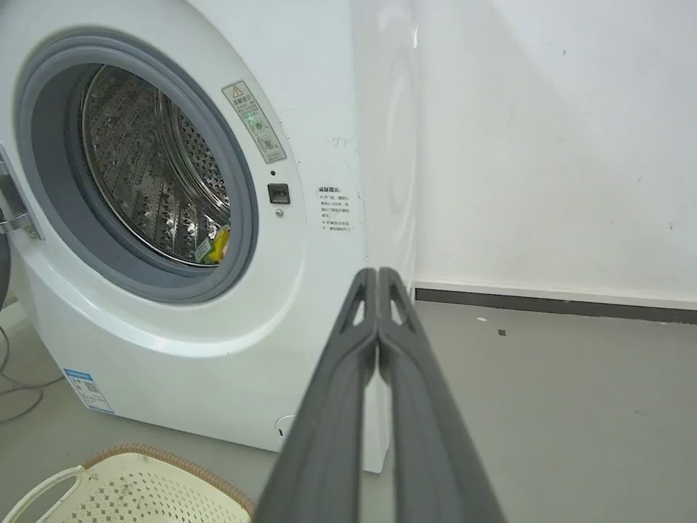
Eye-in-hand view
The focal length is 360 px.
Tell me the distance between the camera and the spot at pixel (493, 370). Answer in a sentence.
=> The camera depth at the spot at pixel (493, 370) is 76.0 cm.
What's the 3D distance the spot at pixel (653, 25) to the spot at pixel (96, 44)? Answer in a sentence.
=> The spot at pixel (653, 25) and the spot at pixel (96, 44) are 86.6 cm apart.
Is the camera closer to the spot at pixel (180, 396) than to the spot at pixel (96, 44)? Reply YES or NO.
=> NO
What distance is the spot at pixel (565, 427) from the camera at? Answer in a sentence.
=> Along the camera's viewing axis, the spot at pixel (565, 427) is 62.4 cm out.
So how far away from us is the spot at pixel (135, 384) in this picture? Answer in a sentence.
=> The spot at pixel (135, 384) has a depth from the camera of 63.4 cm.
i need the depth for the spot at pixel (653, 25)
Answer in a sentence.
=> In camera coordinates, the spot at pixel (653, 25) has a depth of 58.5 cm.
